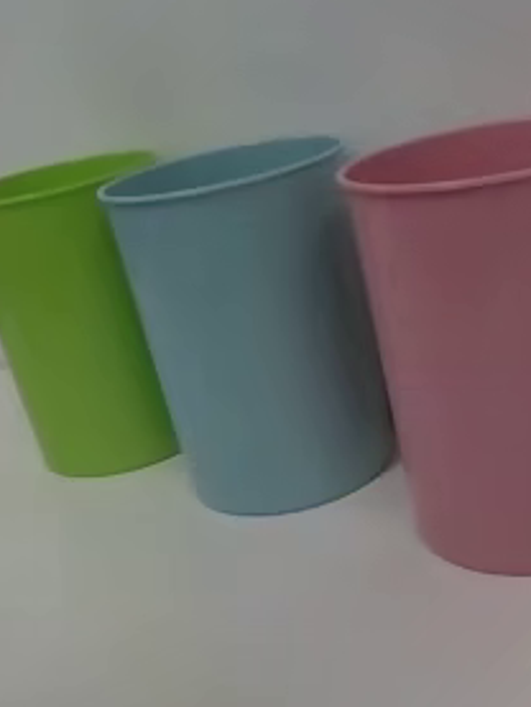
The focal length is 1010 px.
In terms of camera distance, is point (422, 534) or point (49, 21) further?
point (49, 21)

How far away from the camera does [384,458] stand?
2.293 feet

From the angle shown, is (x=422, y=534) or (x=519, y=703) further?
(x=422, y=534)

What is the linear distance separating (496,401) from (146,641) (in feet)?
0.779

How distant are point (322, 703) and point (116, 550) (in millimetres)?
240

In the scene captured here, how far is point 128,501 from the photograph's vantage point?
2.455 ft

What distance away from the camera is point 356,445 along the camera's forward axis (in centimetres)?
67.7

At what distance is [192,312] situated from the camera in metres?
0.637

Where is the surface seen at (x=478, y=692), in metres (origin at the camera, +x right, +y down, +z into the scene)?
(0.101, 0.161, 0.458)

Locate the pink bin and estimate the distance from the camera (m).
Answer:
(514,345), 0.498 m

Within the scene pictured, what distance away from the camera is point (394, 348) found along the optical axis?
549 mm

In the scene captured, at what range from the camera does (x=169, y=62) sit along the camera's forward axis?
2.618 feet

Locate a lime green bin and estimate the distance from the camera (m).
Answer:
(70,312), 0.757 m

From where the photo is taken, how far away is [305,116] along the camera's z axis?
72.9 cm

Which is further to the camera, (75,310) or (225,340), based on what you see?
(75,310)

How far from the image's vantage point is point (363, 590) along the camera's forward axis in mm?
565

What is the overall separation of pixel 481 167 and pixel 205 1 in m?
0.264

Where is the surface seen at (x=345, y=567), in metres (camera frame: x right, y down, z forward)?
(0.048, 0.128, 0.591)

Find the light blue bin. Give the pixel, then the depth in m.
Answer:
(261, 325), 0.630 m

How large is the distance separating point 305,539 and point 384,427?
108 millimetres
